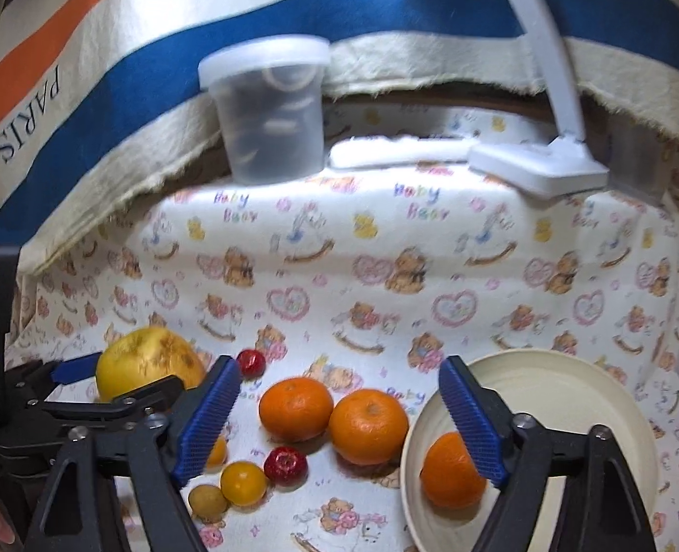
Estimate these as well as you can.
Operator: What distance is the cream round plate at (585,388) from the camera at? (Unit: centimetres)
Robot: 16.8 centimetres.
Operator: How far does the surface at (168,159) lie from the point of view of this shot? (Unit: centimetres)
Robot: 19.9 centimetres.
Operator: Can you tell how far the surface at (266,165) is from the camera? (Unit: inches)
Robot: 8.1 inches.
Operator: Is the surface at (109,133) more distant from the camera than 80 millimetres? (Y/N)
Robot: Y.
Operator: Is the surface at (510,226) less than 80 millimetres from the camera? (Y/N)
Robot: N.
